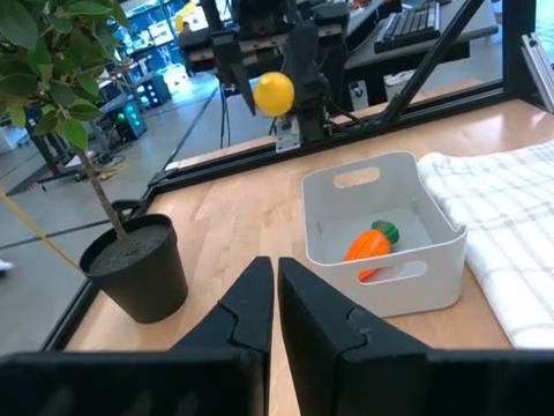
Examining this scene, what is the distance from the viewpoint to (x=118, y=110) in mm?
4523

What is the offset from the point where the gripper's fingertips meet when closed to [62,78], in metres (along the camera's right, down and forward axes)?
(-0.195, -0.139, 0.213)

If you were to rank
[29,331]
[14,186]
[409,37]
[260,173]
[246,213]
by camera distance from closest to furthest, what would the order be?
[246,213] → [260,173] → [409,37] → [29,331] → [14,186]

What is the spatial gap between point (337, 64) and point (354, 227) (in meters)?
0.618

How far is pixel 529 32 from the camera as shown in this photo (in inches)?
25.50

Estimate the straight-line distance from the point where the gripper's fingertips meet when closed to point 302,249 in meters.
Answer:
0.393

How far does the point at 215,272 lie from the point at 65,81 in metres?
0.295

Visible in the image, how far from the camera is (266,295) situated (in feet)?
0.262

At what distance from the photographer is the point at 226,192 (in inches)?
28.26

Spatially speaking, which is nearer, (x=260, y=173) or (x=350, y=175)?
(x=350, y=175)

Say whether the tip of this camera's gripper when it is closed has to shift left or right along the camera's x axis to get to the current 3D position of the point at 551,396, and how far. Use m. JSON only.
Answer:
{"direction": "right", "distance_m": 0.027}

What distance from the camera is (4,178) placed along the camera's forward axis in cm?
449.1

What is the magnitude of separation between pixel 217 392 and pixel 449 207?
1.507ft

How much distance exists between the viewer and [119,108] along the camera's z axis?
454.5 cm

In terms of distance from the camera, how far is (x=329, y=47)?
438mm

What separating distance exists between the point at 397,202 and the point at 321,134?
294 mm

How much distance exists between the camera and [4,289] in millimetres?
2399

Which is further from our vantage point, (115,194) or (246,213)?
(115,194)

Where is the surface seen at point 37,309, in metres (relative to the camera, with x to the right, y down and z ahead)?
(-1.427, 0.602, 2.085)

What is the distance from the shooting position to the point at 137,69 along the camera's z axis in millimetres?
4761

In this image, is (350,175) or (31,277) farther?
(31,277)

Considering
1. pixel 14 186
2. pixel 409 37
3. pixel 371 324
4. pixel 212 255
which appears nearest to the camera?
pixel 371 324

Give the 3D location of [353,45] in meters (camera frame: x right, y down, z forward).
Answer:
(0.210, -0.449, 1.059)

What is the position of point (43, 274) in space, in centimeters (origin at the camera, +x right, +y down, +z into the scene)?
(-161.4, 45.9, 242.5)

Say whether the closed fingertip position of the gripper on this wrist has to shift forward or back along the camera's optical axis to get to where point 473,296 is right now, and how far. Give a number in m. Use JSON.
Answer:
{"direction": "forward", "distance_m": 0.253}

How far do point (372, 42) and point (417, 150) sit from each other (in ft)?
1.886

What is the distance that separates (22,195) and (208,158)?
437.9 centimetres
